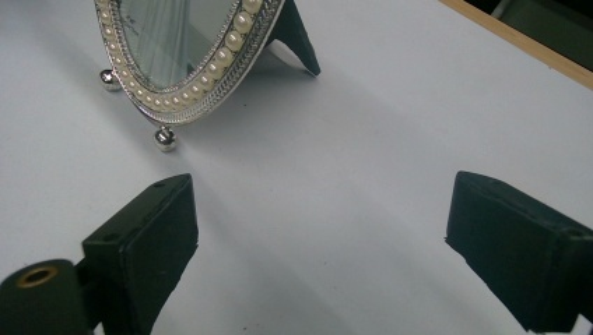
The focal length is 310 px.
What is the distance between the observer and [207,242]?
0.141 metres

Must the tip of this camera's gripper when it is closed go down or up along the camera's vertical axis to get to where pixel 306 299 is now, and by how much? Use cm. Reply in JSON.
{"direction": "down", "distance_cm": 5.3}

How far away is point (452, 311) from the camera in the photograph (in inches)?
5.79

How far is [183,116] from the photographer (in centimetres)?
14.5

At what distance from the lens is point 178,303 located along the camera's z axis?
0.409 feet

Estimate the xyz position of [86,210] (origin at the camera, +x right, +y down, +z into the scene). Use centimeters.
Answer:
(-9.6, 2.0, 13.8)

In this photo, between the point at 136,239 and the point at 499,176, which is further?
the point at 499,176

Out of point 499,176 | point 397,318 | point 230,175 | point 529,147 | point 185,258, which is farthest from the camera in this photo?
point 529,147

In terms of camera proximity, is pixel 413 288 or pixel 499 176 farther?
pixel 499 176

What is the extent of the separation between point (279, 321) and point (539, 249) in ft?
0.327

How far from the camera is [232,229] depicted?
0.483ft

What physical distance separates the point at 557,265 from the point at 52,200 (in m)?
0.181

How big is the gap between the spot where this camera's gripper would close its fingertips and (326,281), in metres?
0.056

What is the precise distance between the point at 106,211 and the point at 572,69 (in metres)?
0.470

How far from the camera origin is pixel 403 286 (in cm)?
14.9

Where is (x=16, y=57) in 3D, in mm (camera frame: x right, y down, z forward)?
(-164, -64, 178)

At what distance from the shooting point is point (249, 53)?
11.3 centimetres

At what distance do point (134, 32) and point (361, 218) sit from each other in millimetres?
153

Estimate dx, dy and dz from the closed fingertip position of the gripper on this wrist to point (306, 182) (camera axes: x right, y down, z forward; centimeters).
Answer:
(-0.3, 0.2, 5.9)

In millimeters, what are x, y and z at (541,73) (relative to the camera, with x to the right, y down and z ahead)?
(246, -94, 302)

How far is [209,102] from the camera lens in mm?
132

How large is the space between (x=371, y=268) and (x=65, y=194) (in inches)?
5.89

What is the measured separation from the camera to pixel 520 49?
32.1 centimetres

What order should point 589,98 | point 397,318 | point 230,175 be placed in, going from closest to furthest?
point 397,318 < point 230,175 < point 589,98

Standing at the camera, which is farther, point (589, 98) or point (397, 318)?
point (589, 98)

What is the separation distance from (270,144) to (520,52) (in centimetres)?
30.7

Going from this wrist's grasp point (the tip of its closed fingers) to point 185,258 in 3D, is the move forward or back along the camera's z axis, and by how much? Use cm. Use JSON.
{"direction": "back", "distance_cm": 2.9}
